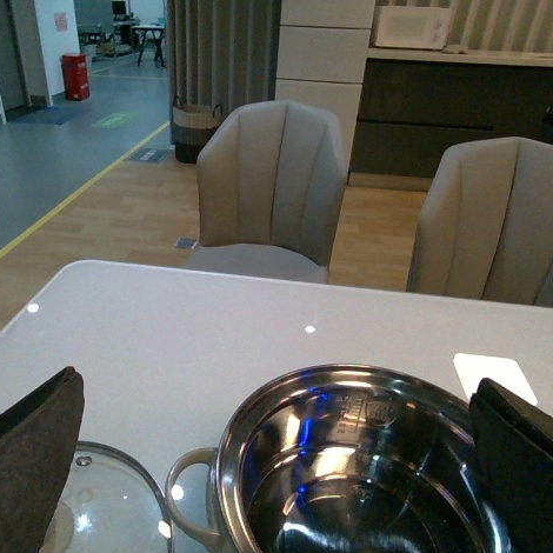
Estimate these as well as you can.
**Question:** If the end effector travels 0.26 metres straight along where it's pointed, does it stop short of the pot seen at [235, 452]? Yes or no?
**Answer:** No

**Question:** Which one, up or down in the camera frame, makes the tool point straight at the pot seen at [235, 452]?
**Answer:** Down

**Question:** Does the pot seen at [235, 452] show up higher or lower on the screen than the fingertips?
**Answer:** Lower

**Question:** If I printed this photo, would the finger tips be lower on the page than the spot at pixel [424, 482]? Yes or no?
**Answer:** No

